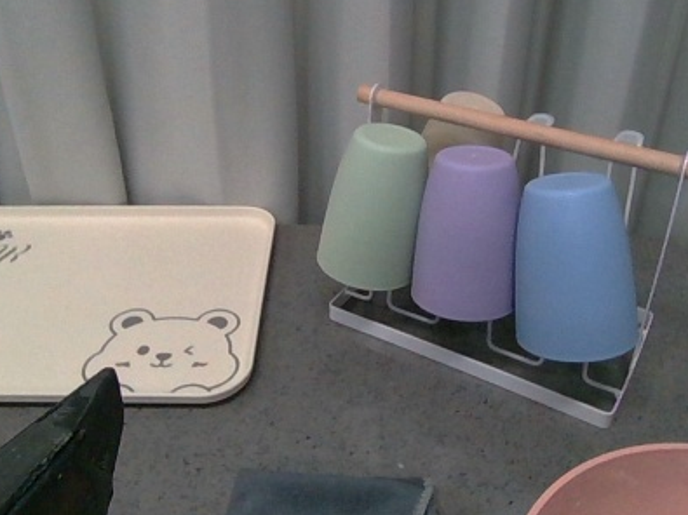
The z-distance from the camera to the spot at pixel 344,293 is 58.0 cm.
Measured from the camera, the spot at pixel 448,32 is 65.4 cm away.
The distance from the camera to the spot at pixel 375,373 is 52.1 cm.
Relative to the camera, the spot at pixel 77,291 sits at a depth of 60.3 cm.
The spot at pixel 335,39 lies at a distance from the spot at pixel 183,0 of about 13.9 cm.
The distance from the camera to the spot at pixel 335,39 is 63.3 cm.
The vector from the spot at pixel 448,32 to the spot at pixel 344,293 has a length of 27.5 cm.
